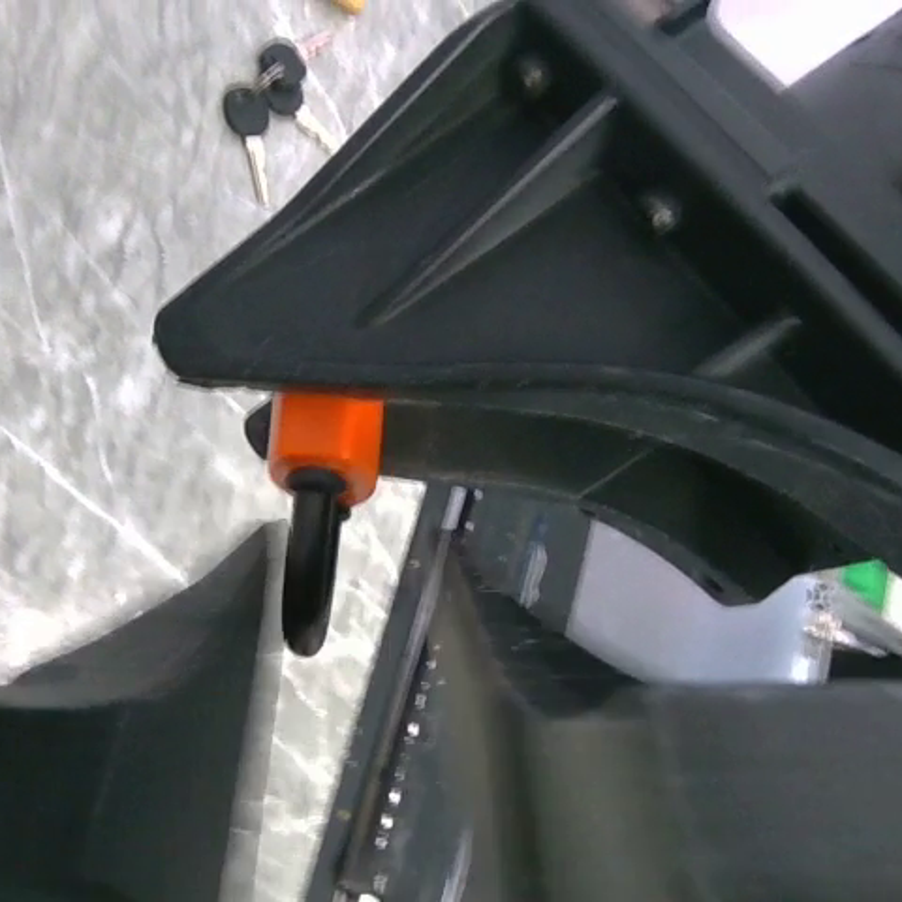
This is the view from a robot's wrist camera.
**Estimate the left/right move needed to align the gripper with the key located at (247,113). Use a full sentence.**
Laterally, the key located at (247,113) lies away from the gripper tips by 6.4 cm left.

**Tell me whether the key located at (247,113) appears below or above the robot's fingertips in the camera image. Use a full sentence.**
In the camera image, the key located at (247,113) is above the robot's fingertips.

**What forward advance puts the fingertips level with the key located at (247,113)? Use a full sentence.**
The forward distance from the fingertips along the approach axis to the key located at (247,113) is 26.1 cm.

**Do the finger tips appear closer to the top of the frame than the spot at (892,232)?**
No.

